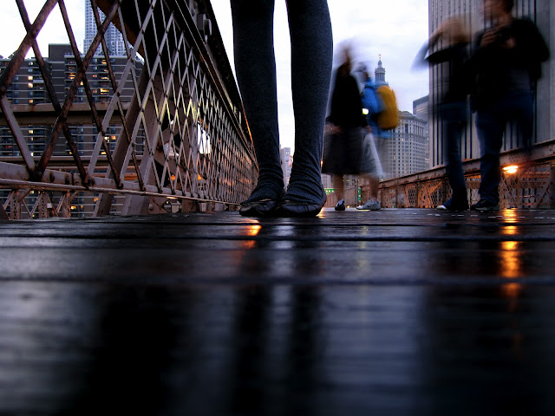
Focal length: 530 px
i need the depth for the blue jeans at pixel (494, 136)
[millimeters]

~4363 mm

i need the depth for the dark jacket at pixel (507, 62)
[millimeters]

~4221 mm

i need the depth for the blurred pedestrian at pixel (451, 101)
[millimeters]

~4584 mm

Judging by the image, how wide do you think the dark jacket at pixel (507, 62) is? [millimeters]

~619 mm

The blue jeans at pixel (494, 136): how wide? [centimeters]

~45.7 cm

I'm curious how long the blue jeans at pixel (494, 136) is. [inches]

~36.2 in

